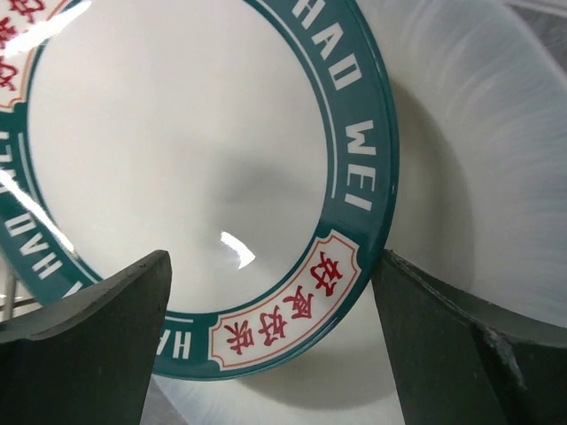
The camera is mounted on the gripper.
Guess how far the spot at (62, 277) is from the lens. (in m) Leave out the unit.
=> 0.185
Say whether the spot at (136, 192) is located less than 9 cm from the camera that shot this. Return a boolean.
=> False
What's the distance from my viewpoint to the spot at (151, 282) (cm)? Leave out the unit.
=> 12.4
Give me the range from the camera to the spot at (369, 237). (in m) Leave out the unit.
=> 0.133
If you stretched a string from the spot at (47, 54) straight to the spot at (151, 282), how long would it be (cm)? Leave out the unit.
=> 12.1
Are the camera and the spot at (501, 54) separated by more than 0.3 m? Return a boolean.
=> False
